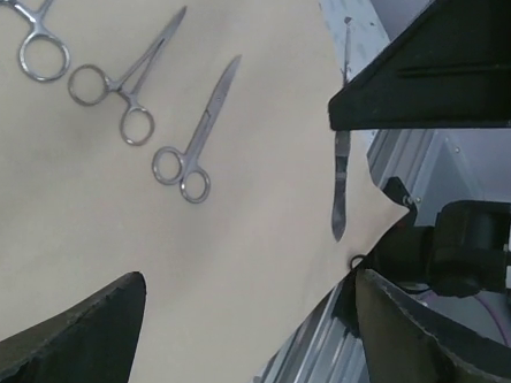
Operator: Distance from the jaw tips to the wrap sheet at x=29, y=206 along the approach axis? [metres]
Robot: 0.090 m
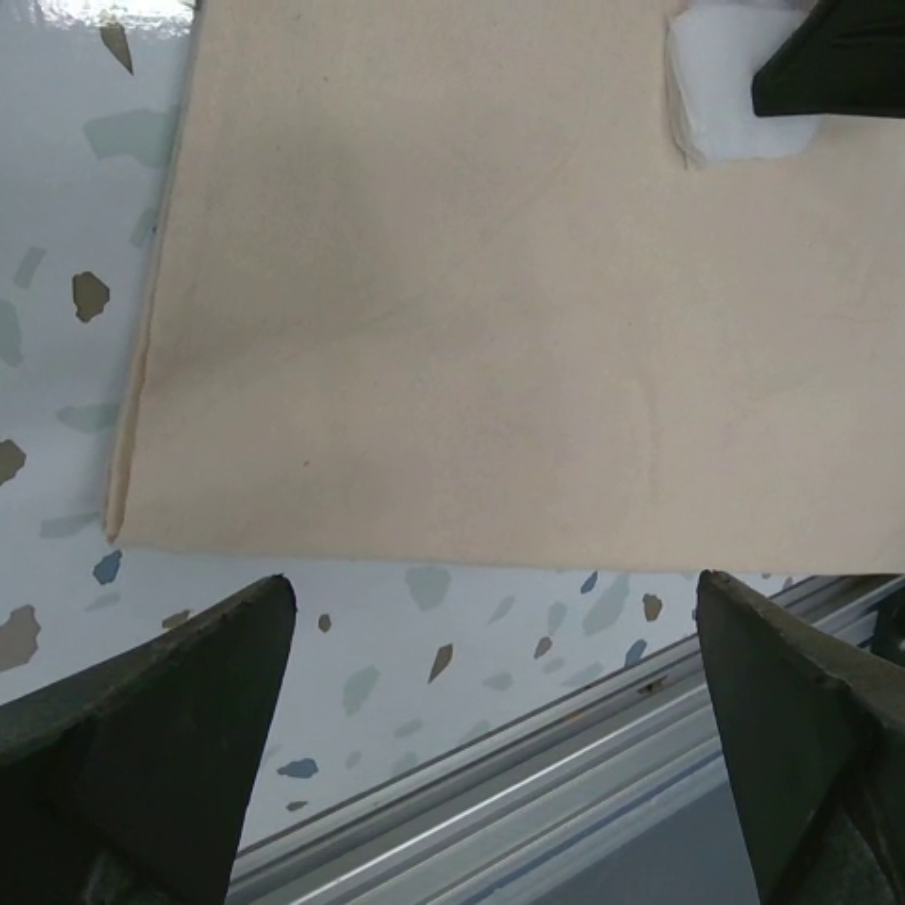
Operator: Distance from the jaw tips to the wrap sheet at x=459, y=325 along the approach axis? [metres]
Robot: 0.113 m
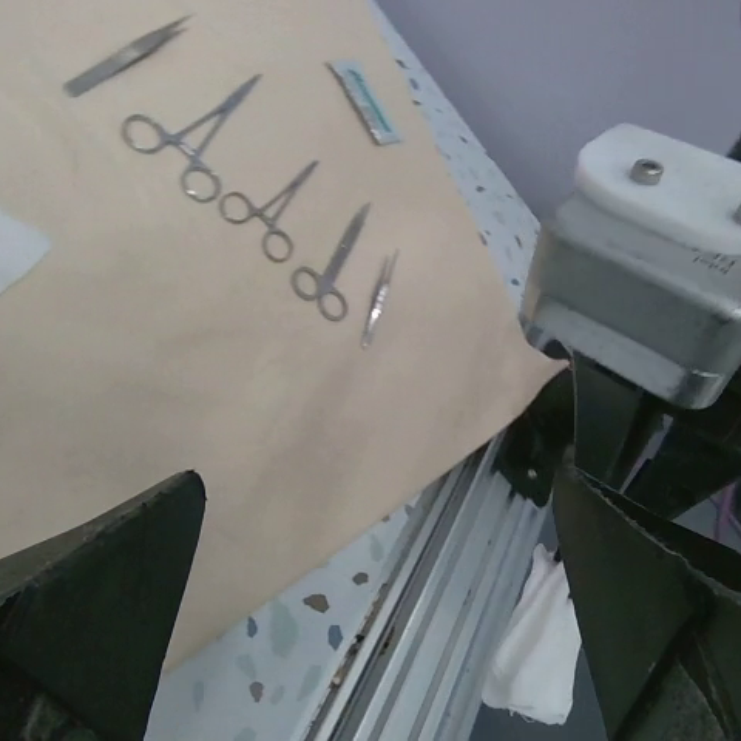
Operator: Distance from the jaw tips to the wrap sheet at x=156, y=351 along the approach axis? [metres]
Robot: 0.180 m
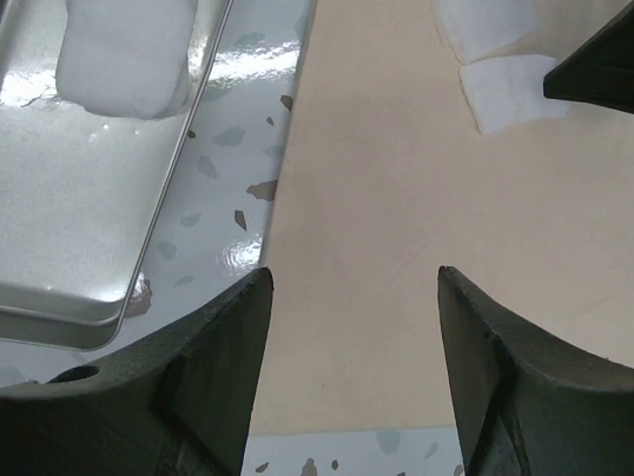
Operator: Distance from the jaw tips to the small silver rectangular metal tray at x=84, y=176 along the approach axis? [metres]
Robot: 0.076 m
